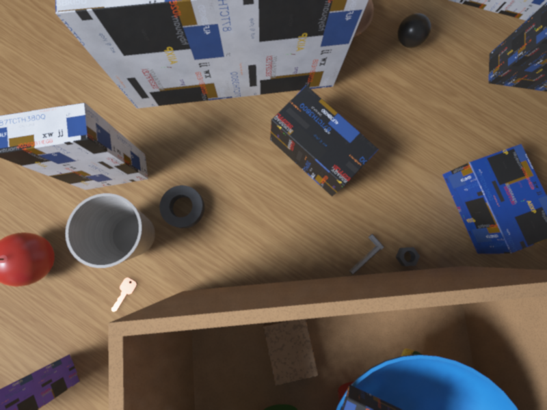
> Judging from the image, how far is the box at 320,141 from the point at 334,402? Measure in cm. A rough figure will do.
35 centimetres
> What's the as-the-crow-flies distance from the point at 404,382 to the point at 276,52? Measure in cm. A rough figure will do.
41 centimetres
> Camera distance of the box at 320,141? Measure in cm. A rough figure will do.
41 centimetres
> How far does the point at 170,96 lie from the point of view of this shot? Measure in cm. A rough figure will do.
47 centimetres
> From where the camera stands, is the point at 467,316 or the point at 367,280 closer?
the point at 367,280
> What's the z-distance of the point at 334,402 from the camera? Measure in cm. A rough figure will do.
43 centimetres
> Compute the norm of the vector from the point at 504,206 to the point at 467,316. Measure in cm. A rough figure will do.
16 centimetres
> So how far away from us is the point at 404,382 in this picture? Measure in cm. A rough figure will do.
35 centimetres
